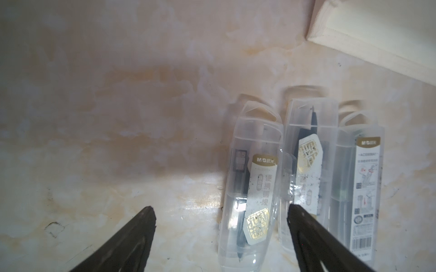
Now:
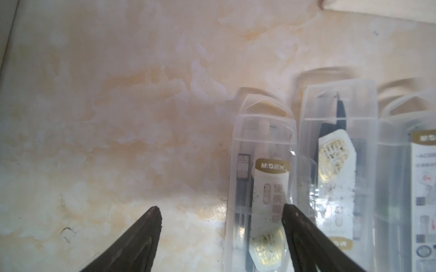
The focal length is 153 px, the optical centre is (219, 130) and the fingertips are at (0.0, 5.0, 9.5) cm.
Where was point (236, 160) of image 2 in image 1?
[234, 155]
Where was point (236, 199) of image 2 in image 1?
[233, 187]
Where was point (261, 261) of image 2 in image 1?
[252, 236]
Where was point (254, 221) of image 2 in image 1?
[249, 204]
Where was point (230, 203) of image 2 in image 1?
[228, 191]
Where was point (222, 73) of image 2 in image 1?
[226, 80]
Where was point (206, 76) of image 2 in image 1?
[212, 81]
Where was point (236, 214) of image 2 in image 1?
[233, 200]
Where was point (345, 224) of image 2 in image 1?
[312, 204]
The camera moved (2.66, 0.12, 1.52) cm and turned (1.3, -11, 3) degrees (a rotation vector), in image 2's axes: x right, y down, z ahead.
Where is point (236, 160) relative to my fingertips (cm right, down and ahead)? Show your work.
Same point in image 1: (234, 155)
Lens distortion: small
With the camera's turn undone = (234, 155) rotated by (-1.3, 11, -3) degrees = (266, 158)
Disparity in x = 266 − 236 = 30 px
Pixels from centre = 266 − 219 = 47 px
Depth = (focal length × move right − pixels from centre × move ahead) / disparity = (153 × 2.66 − 47 × 1.52) / 30 = (406.98 − 71.44) / 30 = 335.54 / 30 = 11.2 cm
Right of the camera ≈ 1.2 cm
Down from the camera ≈ 2.0 cm
From the fingertips = (right, down, depth) − fingertips = (1.2, 2.0, 11.2) − (0.0, 5.0, 9.5) = (1.2, -3.0, 1.7) cm
Would the fingertips close on that exact spot? no
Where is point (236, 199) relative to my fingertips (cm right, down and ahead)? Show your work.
Same point in image 1: (233, 187)
Lens distortion: small
With the camera's turn undone = (233, 187) rotated by (-1.3, 11, -3) degrees = (267, 192)
Disparity in x = 267 − 236 = 31 px
Pixels from centre = 267 − 219 = 48 px
Depth = (focal length × move right − pixels from centre × move ahead) / disparity = (153 × 2.66 − 48 × 1.52) / 31 = (406.98 − 72.96) / 31 = 334.02 / 31 = 10.8 cm
Right of the camera ≈ 1.2 cm
Down from the camera ≈ 4.6 cm
From the fingertips = (right, down, depth) − fingertips = (1.2, 4.6, 10.8) − (0.0, 5.0, 9.5) = (1.2, -0.4, 1.3) cm
Would the fingertips close on that exact spot? maybe
